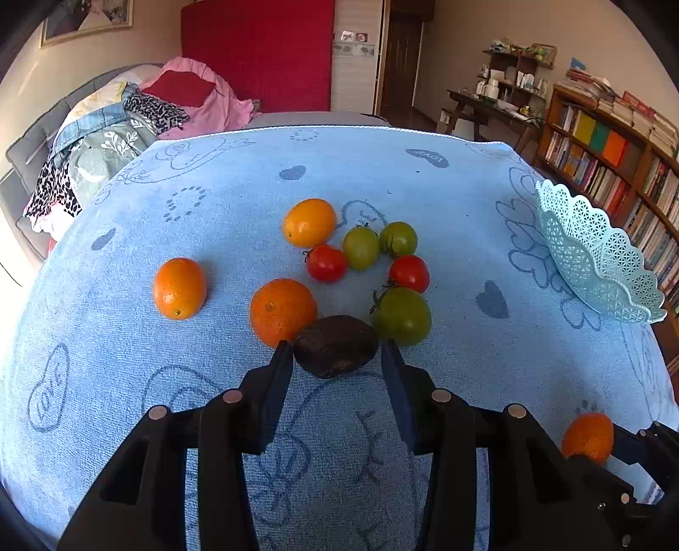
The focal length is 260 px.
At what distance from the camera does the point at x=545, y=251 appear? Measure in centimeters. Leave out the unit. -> 22.4
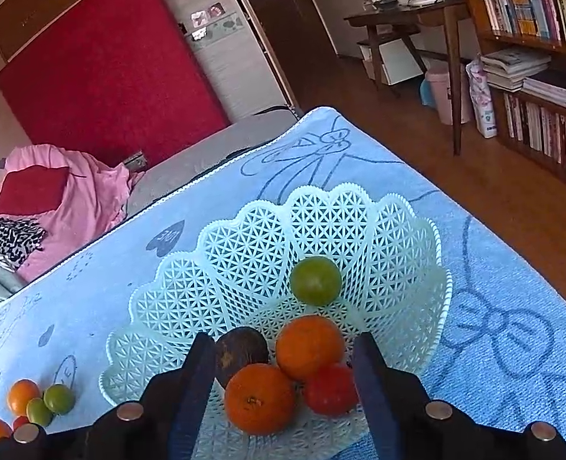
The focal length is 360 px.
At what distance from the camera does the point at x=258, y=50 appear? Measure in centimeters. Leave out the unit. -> 312.9
